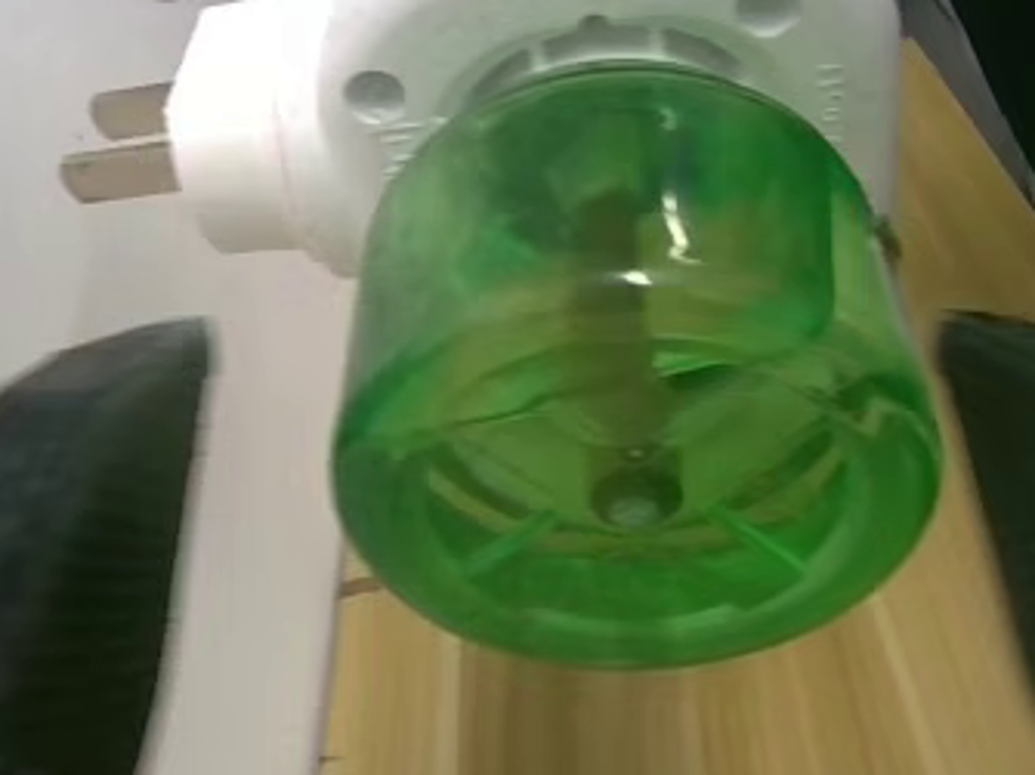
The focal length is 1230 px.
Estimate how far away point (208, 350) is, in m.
0.091
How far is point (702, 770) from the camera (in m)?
0.362
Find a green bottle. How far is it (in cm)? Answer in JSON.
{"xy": [641, 433], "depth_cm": 9.2}
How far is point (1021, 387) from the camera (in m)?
0.086
